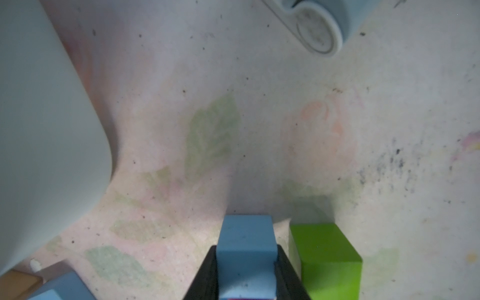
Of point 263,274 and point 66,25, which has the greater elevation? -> Point 263,274.
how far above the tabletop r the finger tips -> 1.8 centimetres.
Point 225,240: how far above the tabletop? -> 2.5 centimetres.
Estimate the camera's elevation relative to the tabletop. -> 9.9 centimetres.
